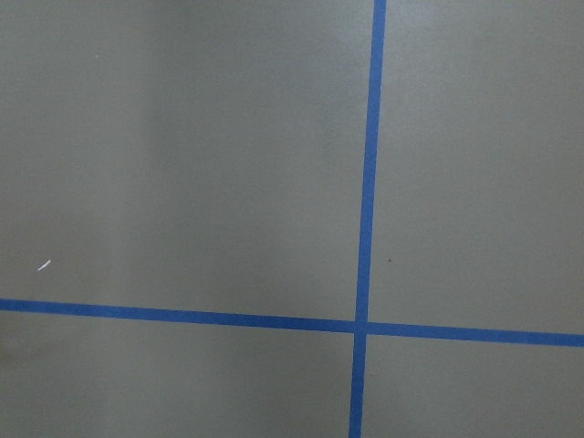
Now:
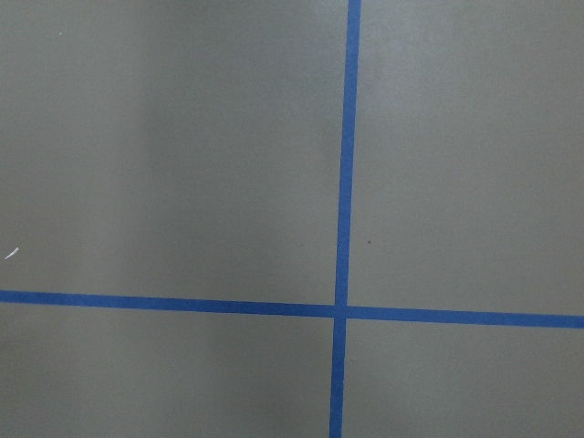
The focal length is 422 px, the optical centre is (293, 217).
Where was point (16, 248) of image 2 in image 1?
[48, 260]
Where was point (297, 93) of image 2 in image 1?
[322, 116]
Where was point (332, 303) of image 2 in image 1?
[353, 319]
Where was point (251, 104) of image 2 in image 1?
[278, 126]
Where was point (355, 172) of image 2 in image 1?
[377, 192]
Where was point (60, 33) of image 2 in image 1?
[97, 55]
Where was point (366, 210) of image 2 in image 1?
[387, 229]
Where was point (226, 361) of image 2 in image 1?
[249, 374]
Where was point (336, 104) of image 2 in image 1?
[359, 127]
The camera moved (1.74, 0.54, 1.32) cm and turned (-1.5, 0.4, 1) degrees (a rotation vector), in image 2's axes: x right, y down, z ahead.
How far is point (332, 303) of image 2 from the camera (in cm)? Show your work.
Same point in image 1: (353, 319)
Lens distortion: small
Corrected for the turn = (353, 319) rotated by (1.5, -0.4, -1) degrees = (351, 306)
Parallax in x = 351 − 332 = 19 px
Pixels from centre = 351 − 293 = 58 px
Depth = (focal length × move right − pixels from centre × move ahead) ÷ parallax = (422 × 1.74 − 58 × 1.32) ÷ 19 = (734.28 − 76.56) ÷ 19 = 657.72 ÷ 19 = 34.6 cm
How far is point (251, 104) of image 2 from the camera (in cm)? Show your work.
Same point in image 1: (278, 126)
Lens distortion: small
Corrected for the turn = (278, 126) rotated by (1.5, -0.4, -1) degrees = (273, 115)
Parallax in x = 273 − 251 = 22 px
Pixels from centre = 273 − 293 = -20 px
Depth = (focal length × move right − pixels from centre × move ahead) ÷ parallax = (422 × 1.74 − (-20) × 1.32) ÷ 22 = (734.28 − (-26.4)) ÷ 22 = 760.68 ÷ 22 = 34.6 cm
